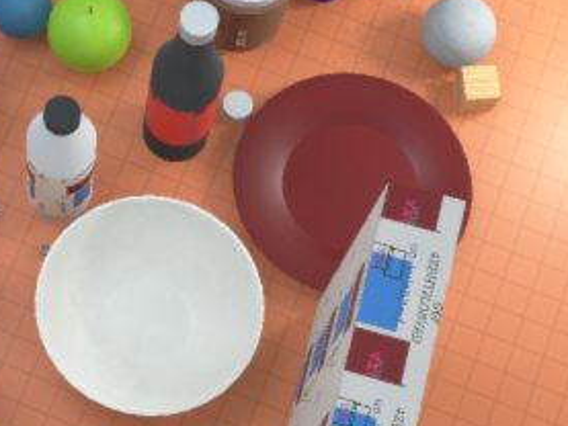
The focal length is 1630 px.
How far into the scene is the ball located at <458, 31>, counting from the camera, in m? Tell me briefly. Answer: About 1.48 metres.
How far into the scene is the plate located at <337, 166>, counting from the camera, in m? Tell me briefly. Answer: About 1.48 metres.
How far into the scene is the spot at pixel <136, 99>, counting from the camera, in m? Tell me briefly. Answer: About 1.48 metres.
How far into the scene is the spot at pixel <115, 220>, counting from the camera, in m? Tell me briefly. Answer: About 1.39 metres.
